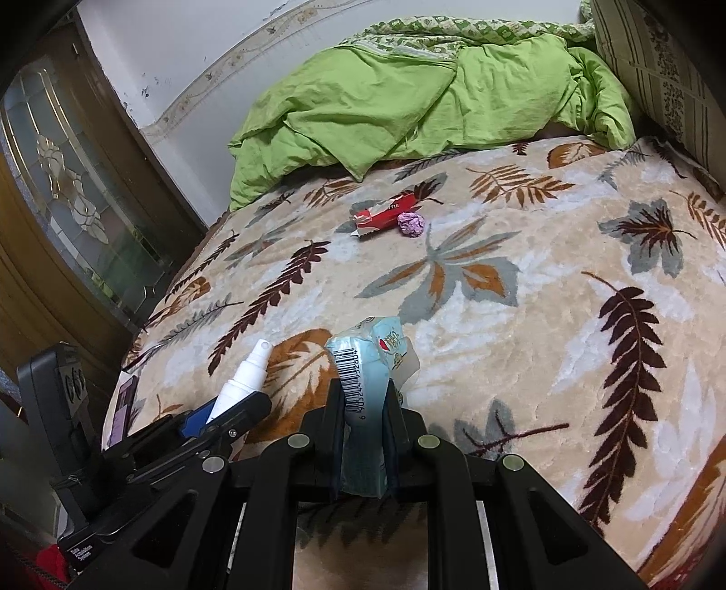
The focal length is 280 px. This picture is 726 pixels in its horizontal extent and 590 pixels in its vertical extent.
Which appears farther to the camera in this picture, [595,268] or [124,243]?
[124,243]

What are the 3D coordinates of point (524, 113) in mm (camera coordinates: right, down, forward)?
(320, -383, 359)

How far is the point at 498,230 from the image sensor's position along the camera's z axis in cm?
26.3

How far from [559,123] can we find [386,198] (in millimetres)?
453

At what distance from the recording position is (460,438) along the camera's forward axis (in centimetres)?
14.7

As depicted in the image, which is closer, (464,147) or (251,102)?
(464,147)

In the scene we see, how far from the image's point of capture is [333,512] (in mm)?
143

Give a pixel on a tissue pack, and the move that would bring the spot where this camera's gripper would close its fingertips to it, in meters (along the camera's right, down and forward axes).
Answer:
(367, 403), offset (0.002, -0.002, -0.028)

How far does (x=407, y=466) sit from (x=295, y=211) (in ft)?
1.723

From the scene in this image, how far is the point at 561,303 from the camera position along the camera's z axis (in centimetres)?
17.6

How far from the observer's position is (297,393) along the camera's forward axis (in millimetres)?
221

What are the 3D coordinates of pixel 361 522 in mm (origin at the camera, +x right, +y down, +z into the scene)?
(2, 126, 133)

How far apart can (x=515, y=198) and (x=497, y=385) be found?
0.830 ft

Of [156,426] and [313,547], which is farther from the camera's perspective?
[156,426]

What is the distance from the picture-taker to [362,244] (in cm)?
34.4

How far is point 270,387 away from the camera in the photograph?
0.236m

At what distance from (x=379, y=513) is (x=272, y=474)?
0.364 feet

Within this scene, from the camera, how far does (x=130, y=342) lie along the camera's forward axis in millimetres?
718
